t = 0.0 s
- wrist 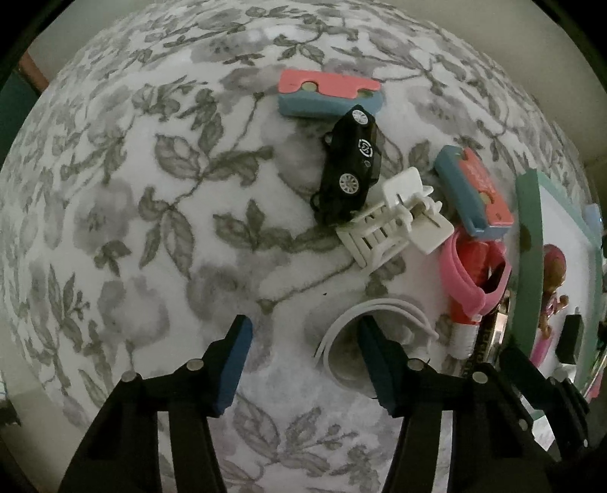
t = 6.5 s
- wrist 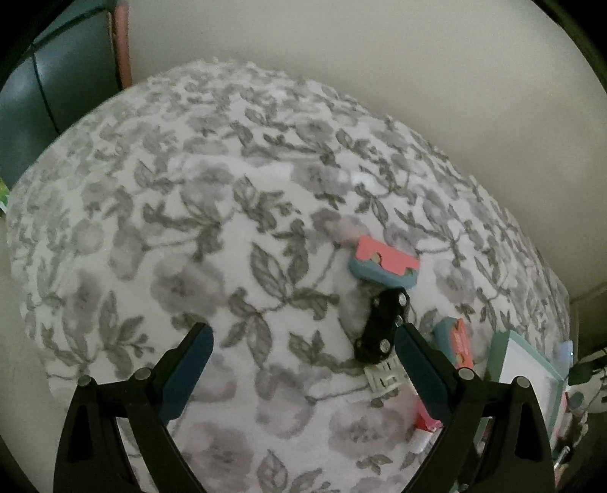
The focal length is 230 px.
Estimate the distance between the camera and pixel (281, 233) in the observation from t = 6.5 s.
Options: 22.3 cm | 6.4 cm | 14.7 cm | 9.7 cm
22.3 cm
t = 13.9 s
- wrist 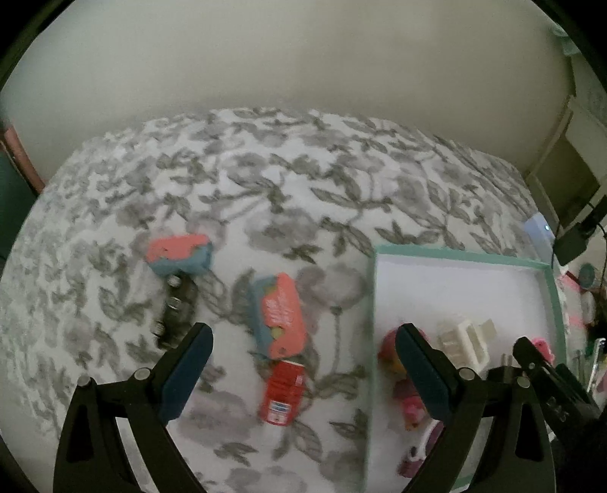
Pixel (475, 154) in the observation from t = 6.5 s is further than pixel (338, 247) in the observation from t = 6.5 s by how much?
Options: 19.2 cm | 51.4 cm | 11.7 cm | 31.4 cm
11.7 cm
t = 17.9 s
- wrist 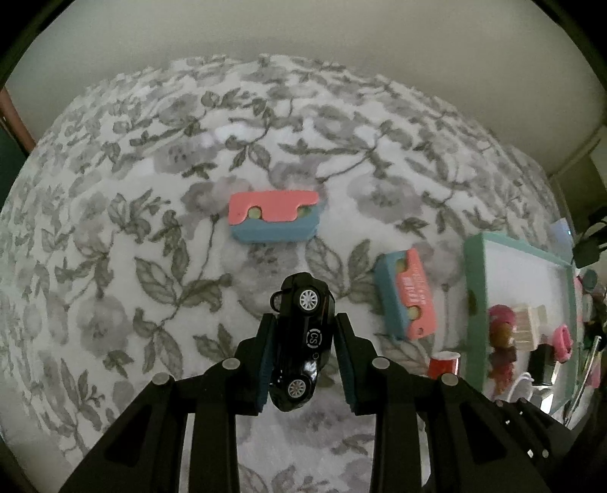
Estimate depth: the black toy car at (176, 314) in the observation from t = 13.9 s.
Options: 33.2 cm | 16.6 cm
16.6 cm
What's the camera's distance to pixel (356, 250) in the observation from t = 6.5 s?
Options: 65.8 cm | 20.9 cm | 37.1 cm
20.9 cm
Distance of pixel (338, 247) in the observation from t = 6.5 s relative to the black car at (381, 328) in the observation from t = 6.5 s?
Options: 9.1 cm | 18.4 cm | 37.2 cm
9.1 cm
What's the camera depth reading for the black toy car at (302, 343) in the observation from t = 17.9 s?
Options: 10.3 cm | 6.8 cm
10.3 cm
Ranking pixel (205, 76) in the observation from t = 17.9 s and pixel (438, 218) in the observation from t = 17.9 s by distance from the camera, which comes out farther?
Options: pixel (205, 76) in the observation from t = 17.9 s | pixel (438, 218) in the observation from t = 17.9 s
pixel (205, 76) in the observation from t = 17.9 s
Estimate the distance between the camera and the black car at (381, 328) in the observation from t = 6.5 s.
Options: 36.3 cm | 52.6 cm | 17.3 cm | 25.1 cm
17.3 cm
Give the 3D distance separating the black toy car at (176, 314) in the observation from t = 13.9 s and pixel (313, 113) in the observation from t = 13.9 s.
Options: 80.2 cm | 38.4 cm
38.4 cm
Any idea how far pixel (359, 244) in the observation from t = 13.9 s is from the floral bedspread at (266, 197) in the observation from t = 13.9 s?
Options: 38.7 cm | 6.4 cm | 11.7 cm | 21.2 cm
11.7 cm
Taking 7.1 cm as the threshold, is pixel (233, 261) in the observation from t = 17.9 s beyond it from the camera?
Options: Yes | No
Yes
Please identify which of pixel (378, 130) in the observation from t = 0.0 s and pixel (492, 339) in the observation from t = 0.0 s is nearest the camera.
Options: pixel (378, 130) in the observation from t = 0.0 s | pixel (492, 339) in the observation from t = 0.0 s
pixel (492, 339) in the observation from t = 0.0 s
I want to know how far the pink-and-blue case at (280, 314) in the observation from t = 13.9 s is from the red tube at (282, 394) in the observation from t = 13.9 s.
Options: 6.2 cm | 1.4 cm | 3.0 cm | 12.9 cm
6.2 cm
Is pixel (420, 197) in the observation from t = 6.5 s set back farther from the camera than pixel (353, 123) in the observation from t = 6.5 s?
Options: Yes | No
No
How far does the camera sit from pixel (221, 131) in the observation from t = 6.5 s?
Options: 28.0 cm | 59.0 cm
28.0 cm
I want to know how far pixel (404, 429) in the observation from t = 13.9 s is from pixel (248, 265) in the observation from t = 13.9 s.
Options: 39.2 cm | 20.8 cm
20.8 cm
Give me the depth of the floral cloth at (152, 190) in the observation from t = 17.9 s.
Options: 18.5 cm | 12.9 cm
18.5 cm
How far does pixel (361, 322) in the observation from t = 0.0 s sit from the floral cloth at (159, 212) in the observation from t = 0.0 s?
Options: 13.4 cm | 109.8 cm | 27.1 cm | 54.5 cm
13.4 cm
